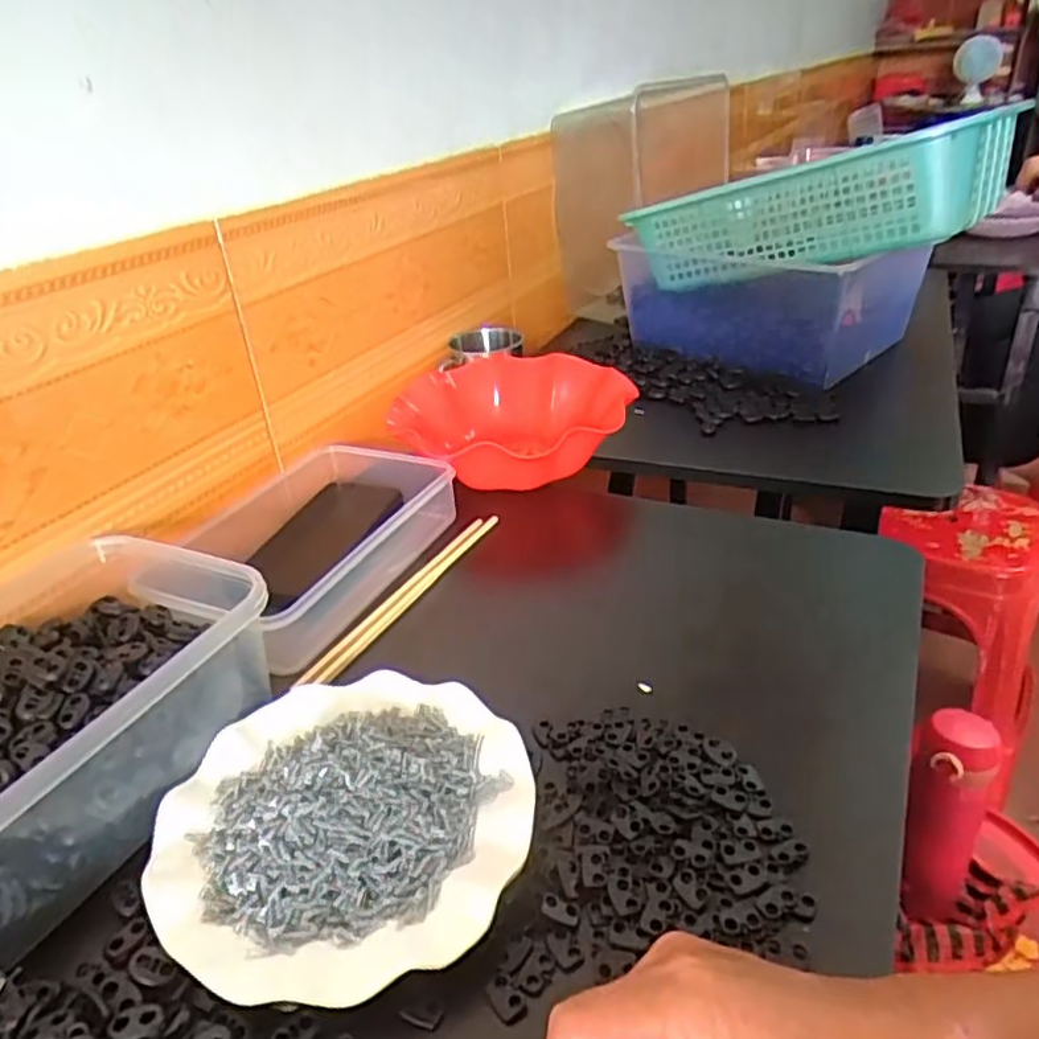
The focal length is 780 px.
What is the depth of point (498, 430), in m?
0.720
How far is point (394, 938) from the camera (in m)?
0.375
